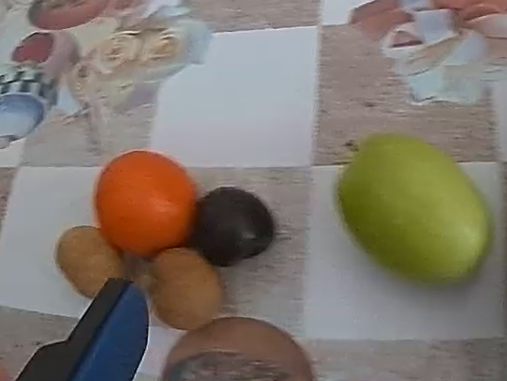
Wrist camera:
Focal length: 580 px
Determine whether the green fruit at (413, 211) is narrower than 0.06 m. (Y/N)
Y
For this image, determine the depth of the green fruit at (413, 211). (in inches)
Somewhere near 6.1 in.
